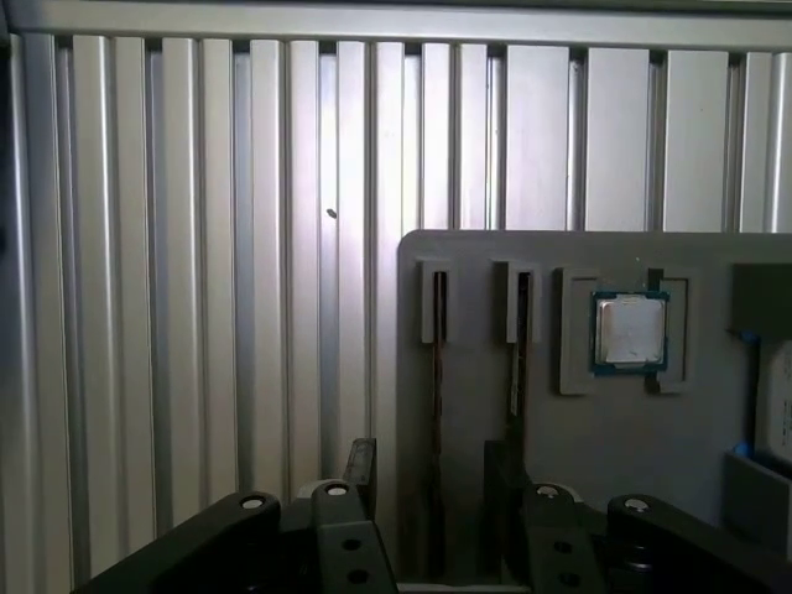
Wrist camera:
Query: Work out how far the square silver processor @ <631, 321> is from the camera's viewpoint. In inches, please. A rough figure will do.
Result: 9 in
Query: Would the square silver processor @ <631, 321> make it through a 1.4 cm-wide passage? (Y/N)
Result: N
